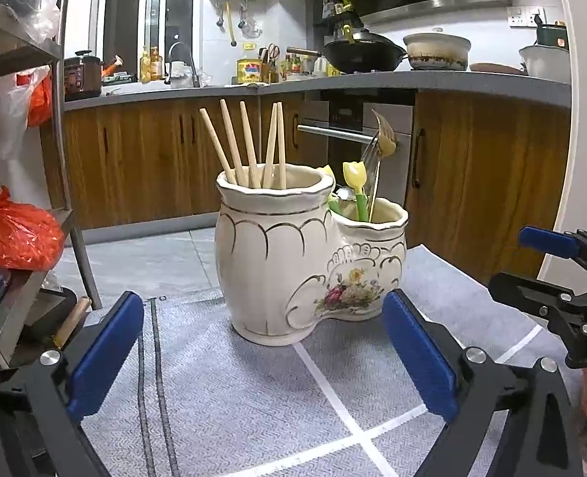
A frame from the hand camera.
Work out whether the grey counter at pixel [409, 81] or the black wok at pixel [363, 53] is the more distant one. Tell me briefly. The black wok is farther.
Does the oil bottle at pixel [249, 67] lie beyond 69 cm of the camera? Yes
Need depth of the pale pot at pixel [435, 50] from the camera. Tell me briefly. About 72.1 cm.
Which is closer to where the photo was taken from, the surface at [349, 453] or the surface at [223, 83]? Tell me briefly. The surface at [349, 453], by the look of it.
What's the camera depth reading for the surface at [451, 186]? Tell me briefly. That's 60.8 cm.
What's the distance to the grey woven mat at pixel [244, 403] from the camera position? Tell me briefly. 18.2 cm from the camera.
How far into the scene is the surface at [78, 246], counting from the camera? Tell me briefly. Roughly 65.9 cm.
